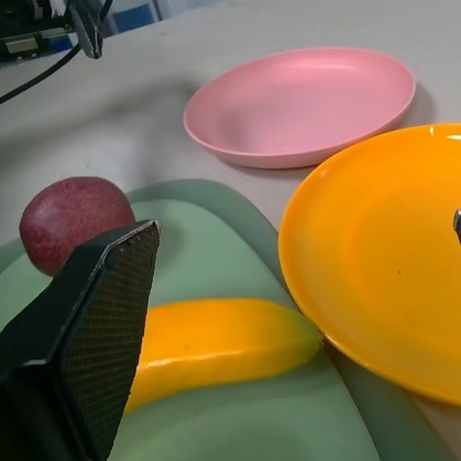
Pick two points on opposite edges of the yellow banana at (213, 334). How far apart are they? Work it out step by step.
Physical size ≈ 3.6 cm
Opposite edges: (205, 300), (226, 383)
Size in the image = sqrt((226 - 205)^2 + (383 - 300)^2) = 86 px
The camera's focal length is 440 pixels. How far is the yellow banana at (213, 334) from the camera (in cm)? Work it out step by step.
Depth = focal length * physical size / size in the image = 440 * 3.6 / 86 = 18.4 cm
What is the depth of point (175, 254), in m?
0.265
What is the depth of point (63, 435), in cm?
6.1
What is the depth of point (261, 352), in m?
0.177
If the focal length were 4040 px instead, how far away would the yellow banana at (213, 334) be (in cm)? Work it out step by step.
Depth = focal length * physical size / size in the image = 4040 * 3.6 / 86 = 169.1 cm
